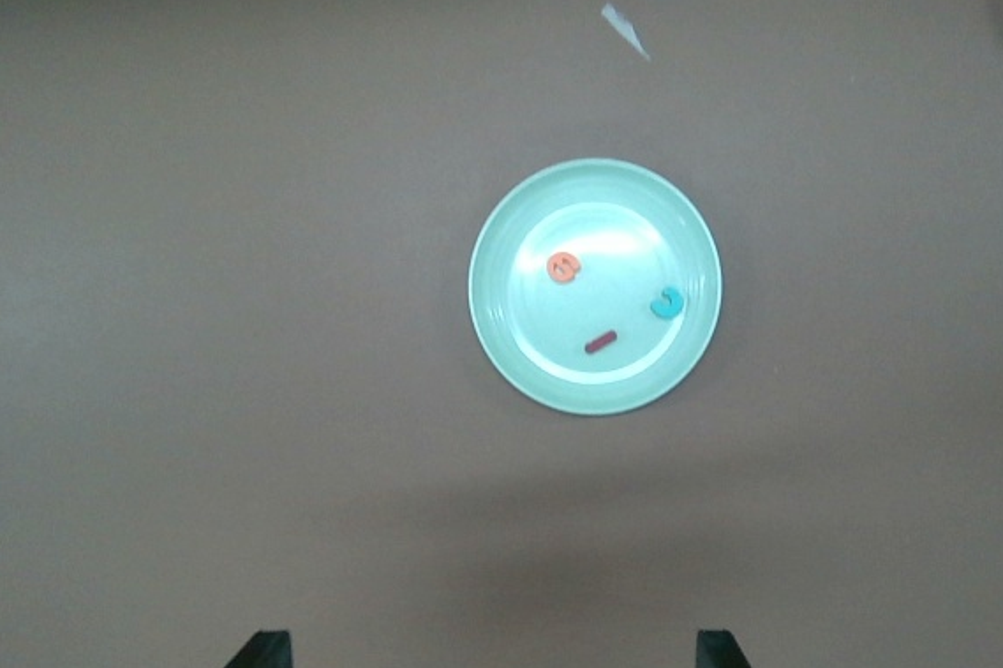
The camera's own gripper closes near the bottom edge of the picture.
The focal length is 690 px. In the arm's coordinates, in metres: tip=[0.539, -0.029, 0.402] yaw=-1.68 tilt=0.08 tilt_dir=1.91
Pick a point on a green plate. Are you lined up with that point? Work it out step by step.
Green plate: at (637, 242)
Where the gripper would land: (562, 404)
Offset right in the picture ≈ 0.061 m
Offset up in the picture ≈ 0.128 m
Picture right, in the arm's axes = (cos(yaw), sin(yaw)) = (cos(-1.68), sin(-1.68)) = (-0.109, -0.994)
Picture up, in the arm's axes = (-sin(yaw), cos(yaw)) = (0.994, -0.109)
Move = offset right · picture right + offset up · picture up = 0.061 · (-0.109, -0.994) + 0.128 · (0.994, -0.109) = (0.121, -0.075) m
Target = tip + move = (0.539, -0.029) + (0.121, -0.075) = (0.660, -0.104) m
Distance to move = √(0.121² + (-0.075)²) = 0.142 m
Lined up (within 0.02 m)? 0.142 ≥ 0.02, so no
